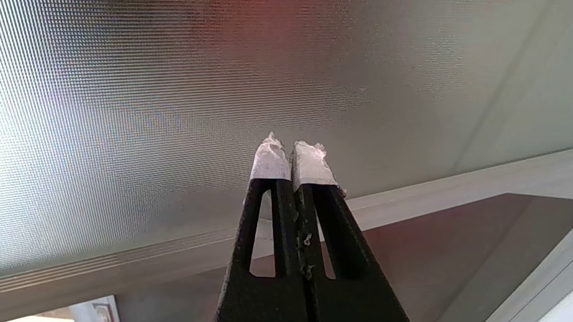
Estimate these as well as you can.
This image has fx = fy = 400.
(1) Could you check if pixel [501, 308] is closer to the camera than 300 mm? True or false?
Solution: False
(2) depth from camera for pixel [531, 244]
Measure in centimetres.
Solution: 49 cm
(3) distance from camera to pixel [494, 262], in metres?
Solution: 0.51 m
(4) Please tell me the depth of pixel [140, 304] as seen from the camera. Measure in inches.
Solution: 22 in
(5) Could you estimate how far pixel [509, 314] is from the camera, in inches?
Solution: 23 in
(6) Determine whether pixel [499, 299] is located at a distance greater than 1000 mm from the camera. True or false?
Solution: False
